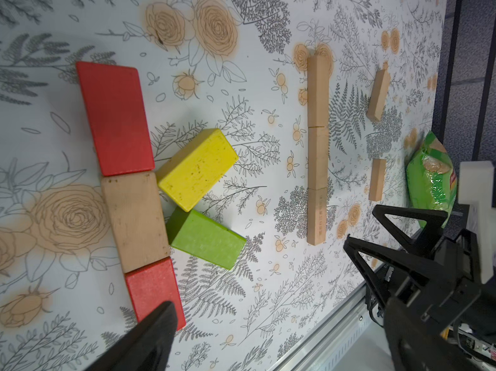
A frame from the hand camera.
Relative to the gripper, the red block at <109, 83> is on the left.
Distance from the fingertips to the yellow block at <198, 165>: 10.9 centimeters.
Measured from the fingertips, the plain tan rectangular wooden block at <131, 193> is 11.0 centimeters away.
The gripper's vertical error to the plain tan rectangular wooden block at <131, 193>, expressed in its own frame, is 2.5 centimeters up.
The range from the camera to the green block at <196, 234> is 16.5 centimeters.
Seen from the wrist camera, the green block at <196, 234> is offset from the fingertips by 6.2 centimeters left.
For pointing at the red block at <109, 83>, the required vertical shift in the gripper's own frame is up.
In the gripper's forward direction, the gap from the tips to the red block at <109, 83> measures 7.1 centimeters.
